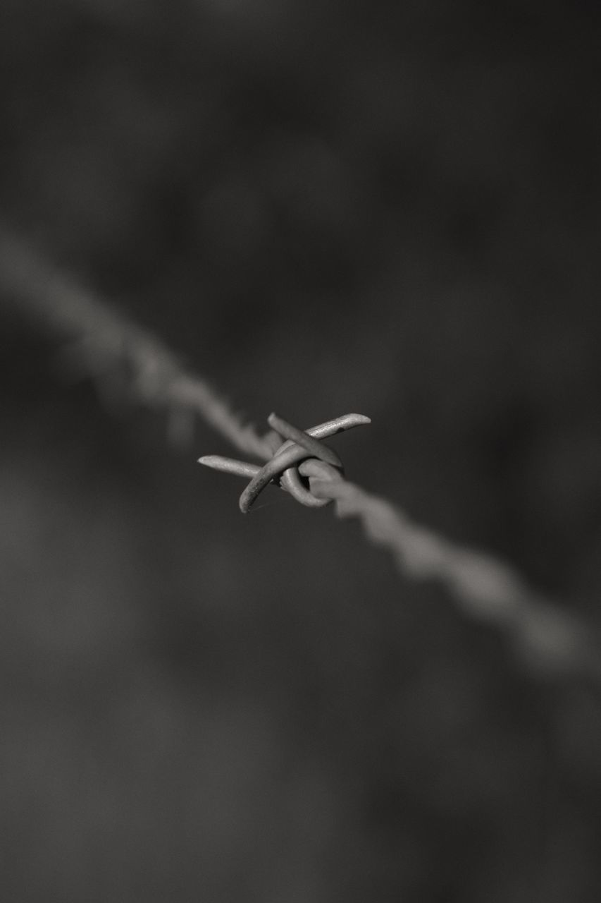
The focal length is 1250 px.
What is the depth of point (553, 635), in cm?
17.9
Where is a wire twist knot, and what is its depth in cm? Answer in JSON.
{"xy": [291, 461], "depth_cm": 22.9}
